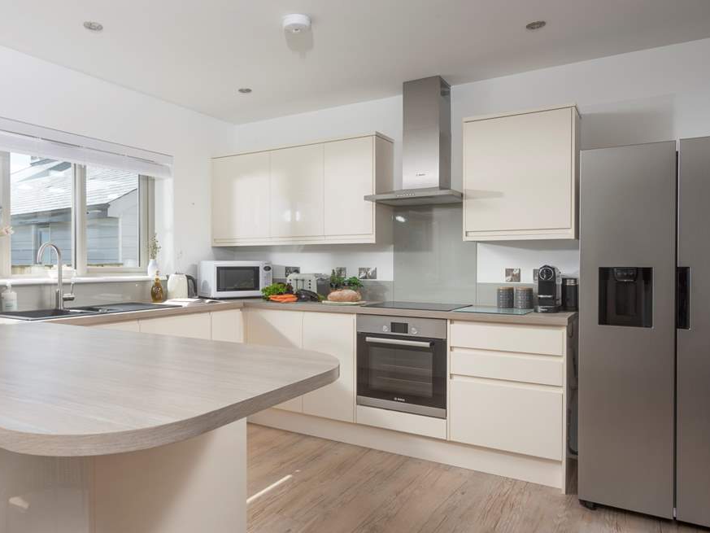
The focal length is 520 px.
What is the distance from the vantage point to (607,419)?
8.55 ft

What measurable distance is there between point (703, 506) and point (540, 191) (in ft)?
5.54

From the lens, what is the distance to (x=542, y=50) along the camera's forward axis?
123 inches

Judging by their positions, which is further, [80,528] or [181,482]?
[181,482]

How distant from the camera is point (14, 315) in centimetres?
269

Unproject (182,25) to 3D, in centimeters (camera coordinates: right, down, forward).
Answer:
(-89, -124, 261)

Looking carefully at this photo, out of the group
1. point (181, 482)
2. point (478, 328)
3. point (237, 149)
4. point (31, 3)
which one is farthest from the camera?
point (237, 149)

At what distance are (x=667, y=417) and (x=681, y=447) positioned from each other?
0.14 meters

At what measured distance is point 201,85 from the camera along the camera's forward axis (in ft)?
11.5

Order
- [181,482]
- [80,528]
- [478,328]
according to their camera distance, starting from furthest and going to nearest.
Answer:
[478,328] → [181,482] → [80,528]

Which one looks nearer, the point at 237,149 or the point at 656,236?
the point at 656,236

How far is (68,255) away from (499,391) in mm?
2851

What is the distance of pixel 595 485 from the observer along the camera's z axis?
8.60 ft

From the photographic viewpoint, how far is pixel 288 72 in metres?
3.30

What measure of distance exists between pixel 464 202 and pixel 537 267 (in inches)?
24.6

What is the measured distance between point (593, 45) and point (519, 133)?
0.62 metres

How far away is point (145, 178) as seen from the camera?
3.87 m

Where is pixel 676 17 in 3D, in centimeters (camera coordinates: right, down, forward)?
(160, -125, 275)

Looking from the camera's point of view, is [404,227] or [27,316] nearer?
[27,316]

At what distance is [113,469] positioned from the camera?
3.27 ft

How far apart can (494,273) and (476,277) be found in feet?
0.37

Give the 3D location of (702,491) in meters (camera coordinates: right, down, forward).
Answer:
(1.53, 1.00, 2.43)

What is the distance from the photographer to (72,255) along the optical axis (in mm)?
3354
